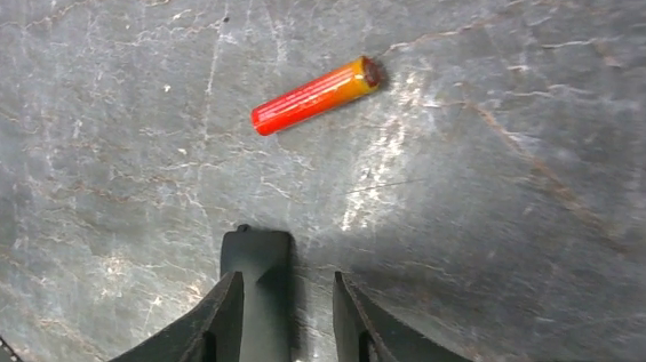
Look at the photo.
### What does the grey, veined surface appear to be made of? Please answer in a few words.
Stone or a stone-like material

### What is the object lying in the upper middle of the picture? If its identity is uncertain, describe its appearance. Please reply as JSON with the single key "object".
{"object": "glossy red-orange cylinder with a yellowish end"}

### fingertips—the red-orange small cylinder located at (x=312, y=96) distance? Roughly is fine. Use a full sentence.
The distance separating the red-orange small cylinder located at (x=312, y=96) from the fingertips is 6 centimetres.

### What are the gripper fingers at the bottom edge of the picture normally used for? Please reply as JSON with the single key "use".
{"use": "grasping and holding objects"}

